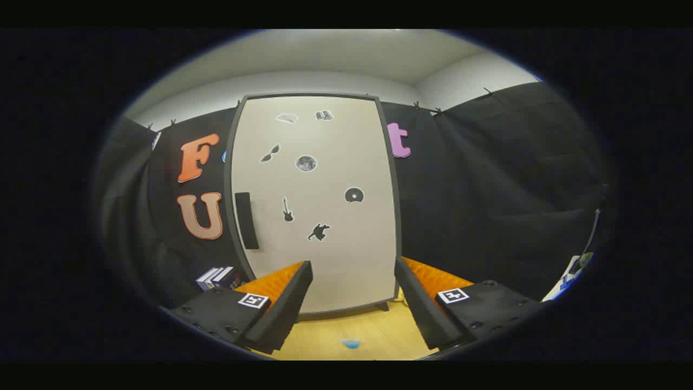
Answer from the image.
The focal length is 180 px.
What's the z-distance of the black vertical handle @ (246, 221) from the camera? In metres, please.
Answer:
0.288 metres
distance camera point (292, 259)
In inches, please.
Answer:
14.0 inches
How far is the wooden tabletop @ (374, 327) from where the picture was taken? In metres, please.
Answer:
0.520 metres
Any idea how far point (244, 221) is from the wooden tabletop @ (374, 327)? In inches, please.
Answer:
25.1 inches
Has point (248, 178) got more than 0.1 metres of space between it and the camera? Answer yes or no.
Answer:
yes
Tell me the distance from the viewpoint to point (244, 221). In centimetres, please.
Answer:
28.7 centimetres
